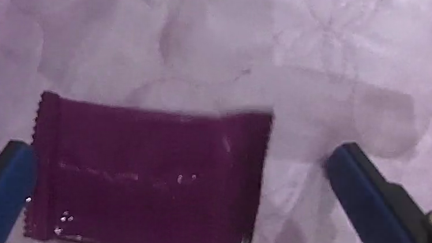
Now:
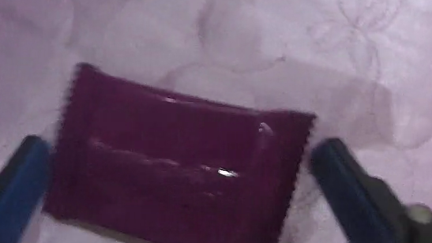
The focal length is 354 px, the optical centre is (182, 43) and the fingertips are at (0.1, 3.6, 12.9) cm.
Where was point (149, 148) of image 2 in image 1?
[114, 165]
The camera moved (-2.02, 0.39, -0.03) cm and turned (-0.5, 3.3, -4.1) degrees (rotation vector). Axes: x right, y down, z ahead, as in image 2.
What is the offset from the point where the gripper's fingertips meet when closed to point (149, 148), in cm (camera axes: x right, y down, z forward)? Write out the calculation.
In image 1: (114, 165)
Lens distortion: small
Without the rotation = (114, 165) rotated by (0.5, -3.3, 4.1) degrees = (84, 157)
Disparity in x = 84 - 149 = -65 px
Pixels from centre = 84 - 182 = -98 px
Depth = (focal length · move right - pixels from centre · move ahead) / disparity = (354 · (-2.02) - (-98) · (-0.03)) / (-65) = (-715.08 - 2.94) / (-65) = -718.02 / (-65) = 11.0 cm
Right of the camera ≈ -1.1 cm
Down from the camera ≈ 3.4 cm
From the fingertips = (right, down, depth) - fingertips = (-1.1, 3.4, 11.0) - (0.1, 3.6, 12.9) = (-1.2, -0.2, -1.9) cm
Would closing now pinch that exact spot? yes
